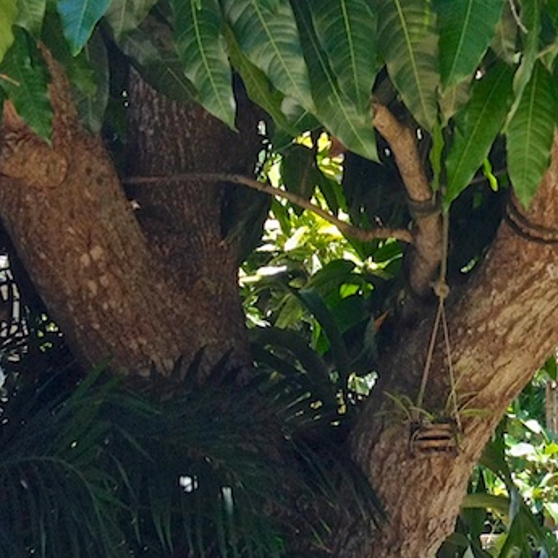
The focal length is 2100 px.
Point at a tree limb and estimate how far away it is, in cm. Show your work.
Location: (282, 196)
Opposite edges: (123, 180), (411, 238)
Size in pixels = sqrt((411 - 123)**2 + (238 - 180)**2) = 294 px
Real size ~ 38.6 cm
Distance = focal length * real size / size in pixels = 2100 * 38.6 / 294 = 275.7 cm
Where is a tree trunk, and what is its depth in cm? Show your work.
Location: (110, 238)
Opposite edges: (49, 57), (207, 358)
Size in pixels = sqrt((207 - 49)**2 + (358 - 57)**2) = 340 px
Real size ~ 42.9 cm
Distance = focal length * real size / size in pixels = 2100 * 42.9 / 340 = 265.0 cm
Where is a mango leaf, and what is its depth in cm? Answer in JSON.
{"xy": [401, 12], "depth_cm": 198.6}
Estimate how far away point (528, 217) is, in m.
2.549
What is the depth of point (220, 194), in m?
2.883
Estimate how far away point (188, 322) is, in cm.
271.4
